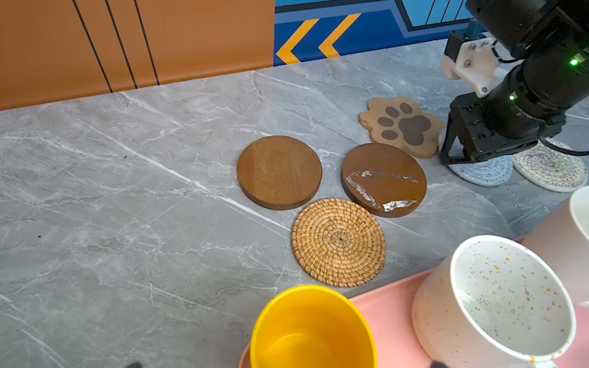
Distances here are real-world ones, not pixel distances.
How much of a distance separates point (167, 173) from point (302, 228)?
18.4 centimetres

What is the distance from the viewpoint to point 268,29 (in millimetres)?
540

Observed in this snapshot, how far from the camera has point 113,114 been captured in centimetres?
45.3

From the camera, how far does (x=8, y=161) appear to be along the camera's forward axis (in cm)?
38.8

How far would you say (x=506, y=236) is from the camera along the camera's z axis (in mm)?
385

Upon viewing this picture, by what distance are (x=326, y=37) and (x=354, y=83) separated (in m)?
0.11

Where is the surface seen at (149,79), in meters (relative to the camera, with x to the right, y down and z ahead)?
(-0.240, -0.159, 0.522)

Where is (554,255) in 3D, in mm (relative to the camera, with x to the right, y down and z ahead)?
(237, 62, 292)

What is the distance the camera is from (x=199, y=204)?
1.225ft

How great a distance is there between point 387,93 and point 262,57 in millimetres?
225

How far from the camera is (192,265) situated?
326mm

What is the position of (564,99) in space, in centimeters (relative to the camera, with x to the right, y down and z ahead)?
(23.0, -6.6, 27.9)

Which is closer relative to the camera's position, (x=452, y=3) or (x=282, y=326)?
(x=282, y=326)

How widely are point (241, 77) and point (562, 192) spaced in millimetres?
493

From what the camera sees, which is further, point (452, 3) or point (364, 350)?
point (452, 3)

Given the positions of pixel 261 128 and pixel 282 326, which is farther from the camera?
pixel 261 128

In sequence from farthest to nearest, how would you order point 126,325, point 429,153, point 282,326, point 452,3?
point 452,3, point 429,153, point 126,325, point 282,326

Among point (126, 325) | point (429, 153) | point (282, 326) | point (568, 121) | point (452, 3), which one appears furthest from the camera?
point (452, 3)

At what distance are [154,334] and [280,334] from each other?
0.386ft

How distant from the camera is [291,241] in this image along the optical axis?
355 millimetres

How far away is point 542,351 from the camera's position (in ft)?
0.74

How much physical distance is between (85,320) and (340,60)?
1.725 feet

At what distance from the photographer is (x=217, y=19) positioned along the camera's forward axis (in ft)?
1.63
